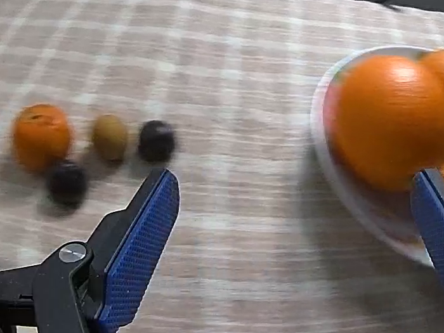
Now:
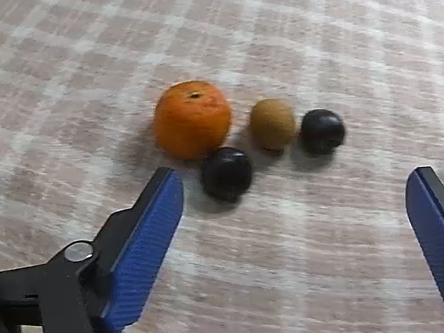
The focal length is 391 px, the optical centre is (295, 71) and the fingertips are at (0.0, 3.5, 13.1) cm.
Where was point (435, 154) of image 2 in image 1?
[281, 155]
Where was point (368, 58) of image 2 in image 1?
[222, 66]
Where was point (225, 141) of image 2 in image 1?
[69, 154]
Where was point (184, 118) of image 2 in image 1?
[25, 136]
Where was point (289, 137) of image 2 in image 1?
[123, 147]
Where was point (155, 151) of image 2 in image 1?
[18, 167]
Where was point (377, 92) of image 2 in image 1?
[225, 98]
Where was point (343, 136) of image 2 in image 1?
[174, 144]
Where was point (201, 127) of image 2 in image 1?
[38, 144]
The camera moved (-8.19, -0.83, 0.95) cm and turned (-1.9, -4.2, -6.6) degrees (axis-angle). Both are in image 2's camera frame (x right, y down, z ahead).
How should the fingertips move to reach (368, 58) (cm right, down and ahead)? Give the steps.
Match in image 1: (222, 66)
Lens distortion: small
Without the rotation = (222, 66) rotated by (1.9, 4.2, 6.6) degrees = (253, 47)
Disparity in x = 253 − 368 = -115 px
Pixels from centre = 253 − 295 = -42 px
Depth = (focal length × move right − pixels from centre × move ahead) / disparity = (391 × (-8.19) − (-42) × 0.95) / (-115) = (-3202.29 − (-39.9)) / (-115) = -3162.39 / (-115) = 27.5 cm
Right of the camera = (x − centre x) × depth / focal length = (368 − 295) × 27.5 / 391 = 5.1 cm
Down from the camera = (y − centre y) × depth / focal length = (58 − 71) × 27.5 / 391 = -0.9 cm
Offset = (right, down, depth) − fingertips = (5.1, -0.9, 27.5) − (0.0, 3.5, 13.1) = (5.1, -4.4, 14.4) cm
Between the fingers? no
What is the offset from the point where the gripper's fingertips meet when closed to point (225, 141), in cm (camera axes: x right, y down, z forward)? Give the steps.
Match in image 1: (69, 154)
Lens distortion: too large to triangulate
Depth by eye ≈ 19.8 cm
Right of the camera = (x − centre x) × depth / focal length = (225 − 295) × 19.8 / 391 = -3.5 cm
Down from the camera = (y − centre y) × depth / focal length = (141 − 71) × 19.8 / 391 = 3.5 cm
Offset = (right, down, depth) − fingertips = (-3.5, 3.5, 19.8) − (0.0, 3.5, 13.1) = (-3.5, 0.0, 6.7) cm
Between the fingers? no
